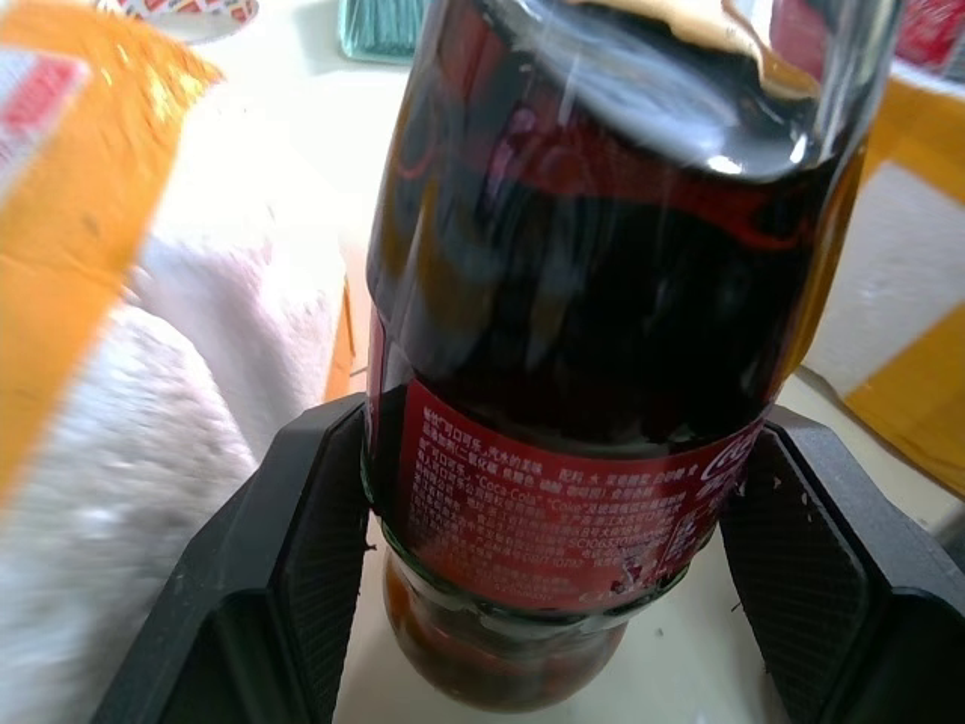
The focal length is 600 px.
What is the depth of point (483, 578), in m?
0.071
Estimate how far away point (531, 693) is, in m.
0.096
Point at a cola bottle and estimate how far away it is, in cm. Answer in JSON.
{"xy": [581, 415], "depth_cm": 5.7}
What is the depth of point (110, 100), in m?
0.110
